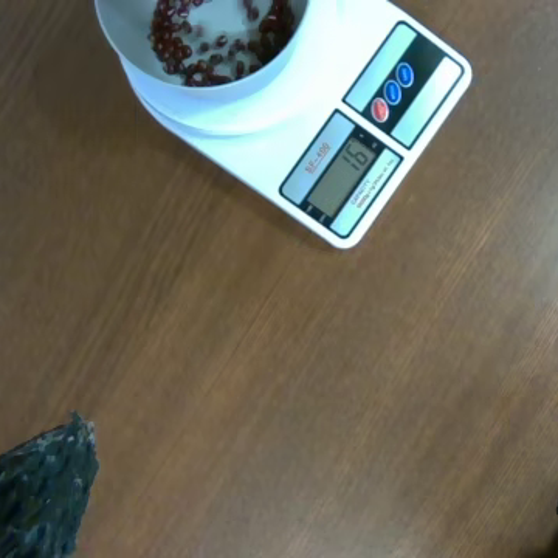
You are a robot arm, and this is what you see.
How far apart sideways are the gripper tips and the scale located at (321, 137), and in what direction? (Unit: cm) Tell me briefly.
1.0 cm to the left, more or less.
From the tips of the fingers, how far forward along the approach axis is the scale? (Unit: cm) Tell me briefly.
Roughly 26.7 cm ahead of the tips.
